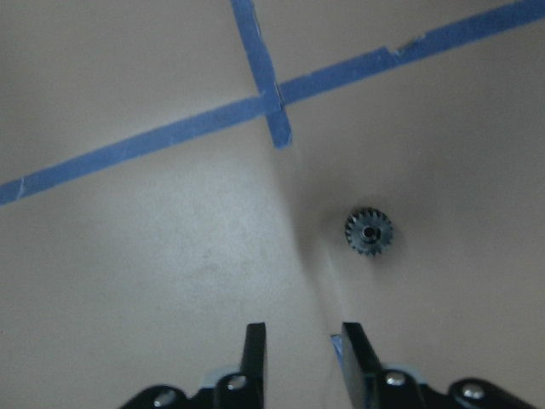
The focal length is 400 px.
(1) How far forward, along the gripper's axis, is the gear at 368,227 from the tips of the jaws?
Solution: approx. 3.4cm
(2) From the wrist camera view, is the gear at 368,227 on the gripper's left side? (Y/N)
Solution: N
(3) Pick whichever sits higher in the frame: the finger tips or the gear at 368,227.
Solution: the gear at 368,227
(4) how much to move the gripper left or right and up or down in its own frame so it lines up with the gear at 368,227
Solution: right: 3.3cm / up: 4.3cm
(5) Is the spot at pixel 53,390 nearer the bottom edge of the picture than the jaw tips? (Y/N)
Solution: Y
